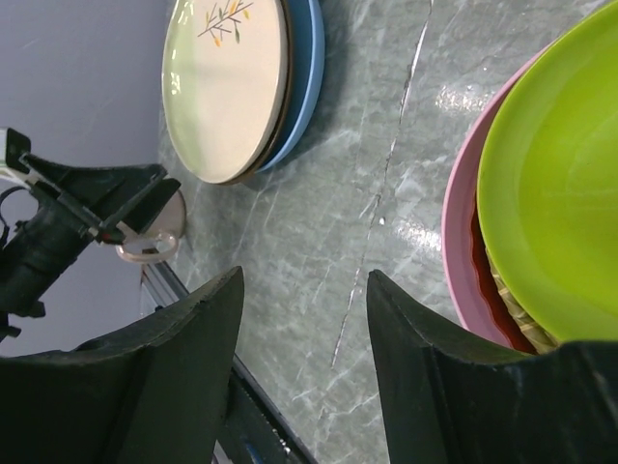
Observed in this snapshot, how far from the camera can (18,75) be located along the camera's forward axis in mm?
539

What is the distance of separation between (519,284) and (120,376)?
0.18m

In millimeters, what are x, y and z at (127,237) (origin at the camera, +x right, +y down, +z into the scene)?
(-223, 8, 446)

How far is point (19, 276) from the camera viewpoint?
360 mm

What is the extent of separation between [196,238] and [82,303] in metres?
0.34

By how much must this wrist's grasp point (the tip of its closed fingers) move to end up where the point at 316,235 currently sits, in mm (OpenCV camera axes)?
(5, -14, 199)

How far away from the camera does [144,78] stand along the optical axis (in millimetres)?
634

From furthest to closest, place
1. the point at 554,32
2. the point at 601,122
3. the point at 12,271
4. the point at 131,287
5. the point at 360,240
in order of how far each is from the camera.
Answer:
1. the point at 131,287
2. the point at 12,271
3. the point at 360,240
4. the point at 554,32
5. the point at 601,122

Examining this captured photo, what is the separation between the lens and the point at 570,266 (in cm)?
17.0

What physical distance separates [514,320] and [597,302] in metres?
0.04

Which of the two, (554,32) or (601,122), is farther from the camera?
(554,32)

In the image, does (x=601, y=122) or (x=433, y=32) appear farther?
(x=433, y=32)

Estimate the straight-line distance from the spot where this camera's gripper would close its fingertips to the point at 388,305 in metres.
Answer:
0.05

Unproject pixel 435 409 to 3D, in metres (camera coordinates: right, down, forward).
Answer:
(0.019, 0.028, 0.060)

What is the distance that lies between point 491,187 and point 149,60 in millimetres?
631

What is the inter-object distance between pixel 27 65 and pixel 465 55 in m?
0.61

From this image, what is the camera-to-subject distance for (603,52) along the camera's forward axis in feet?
0.49

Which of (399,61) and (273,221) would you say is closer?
(399,61)

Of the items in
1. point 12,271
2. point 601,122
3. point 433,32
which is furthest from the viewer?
point 12,271

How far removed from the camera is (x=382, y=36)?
0.27 meters

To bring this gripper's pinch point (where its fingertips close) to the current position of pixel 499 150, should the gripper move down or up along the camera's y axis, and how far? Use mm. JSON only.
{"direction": "up", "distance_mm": 57}

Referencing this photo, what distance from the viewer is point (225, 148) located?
0.37m

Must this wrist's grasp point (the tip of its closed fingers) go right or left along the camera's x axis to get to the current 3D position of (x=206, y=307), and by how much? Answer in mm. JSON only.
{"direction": "left", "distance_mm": 24}

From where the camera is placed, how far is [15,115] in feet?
1.81

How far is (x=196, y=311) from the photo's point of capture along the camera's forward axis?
0.10 meters

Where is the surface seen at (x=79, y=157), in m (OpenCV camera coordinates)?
(-0.391, -0.121, 0.620)

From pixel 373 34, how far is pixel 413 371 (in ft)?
0.89
